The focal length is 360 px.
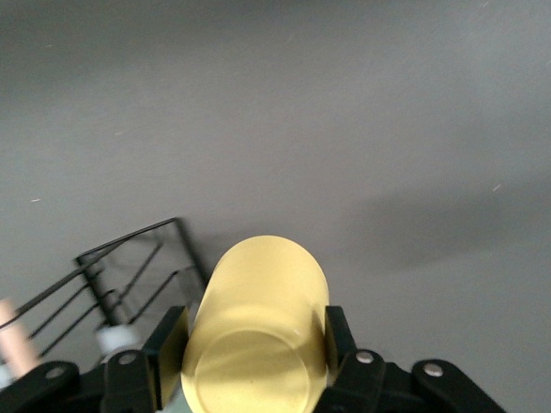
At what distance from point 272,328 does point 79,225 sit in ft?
1.146

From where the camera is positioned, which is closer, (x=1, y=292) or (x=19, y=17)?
(x=19, y=17)

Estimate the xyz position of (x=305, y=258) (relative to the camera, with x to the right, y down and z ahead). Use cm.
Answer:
(1.7, 2.9, 20.5)

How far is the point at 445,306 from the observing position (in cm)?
39.8

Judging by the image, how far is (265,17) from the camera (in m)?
0.342

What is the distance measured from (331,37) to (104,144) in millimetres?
258

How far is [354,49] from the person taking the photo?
343 millimetres

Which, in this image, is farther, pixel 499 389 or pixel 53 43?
pixel 499 389

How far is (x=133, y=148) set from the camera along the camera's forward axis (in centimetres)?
38.2

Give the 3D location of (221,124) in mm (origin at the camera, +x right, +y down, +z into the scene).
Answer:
(-55, -84, 369)

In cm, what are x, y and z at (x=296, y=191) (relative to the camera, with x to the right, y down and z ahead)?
(2.1, -1.6, 38.0)

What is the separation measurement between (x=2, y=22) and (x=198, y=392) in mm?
421

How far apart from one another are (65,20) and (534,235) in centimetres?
52.5

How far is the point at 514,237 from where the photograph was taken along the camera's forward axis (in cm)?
37.5

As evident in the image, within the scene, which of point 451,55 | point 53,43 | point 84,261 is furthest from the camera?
point 84,261

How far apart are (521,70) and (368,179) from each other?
0.172 meters

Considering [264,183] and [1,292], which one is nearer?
[264,183]

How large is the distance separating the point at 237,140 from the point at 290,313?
0.256m

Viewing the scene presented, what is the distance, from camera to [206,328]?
14.3 cm

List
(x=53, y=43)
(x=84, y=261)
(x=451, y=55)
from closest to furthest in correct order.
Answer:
1. (x=451, y=55)
2. (x=53, y=43)
3. (x=84, y=261)

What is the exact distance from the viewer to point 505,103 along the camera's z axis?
13.58 inches

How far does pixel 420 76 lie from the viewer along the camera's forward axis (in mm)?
344

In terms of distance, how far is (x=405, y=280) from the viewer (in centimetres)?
39.4
